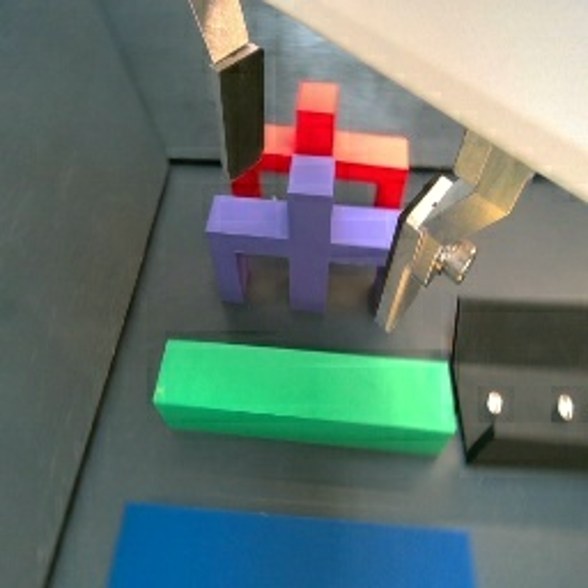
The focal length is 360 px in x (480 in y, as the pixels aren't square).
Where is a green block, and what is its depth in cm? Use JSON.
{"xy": [269, 393], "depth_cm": 24.2}
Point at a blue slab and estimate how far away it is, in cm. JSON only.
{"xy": [157, 545], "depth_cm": 20.3}
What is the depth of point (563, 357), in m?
0.27
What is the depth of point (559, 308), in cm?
26.6
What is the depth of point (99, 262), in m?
0.30
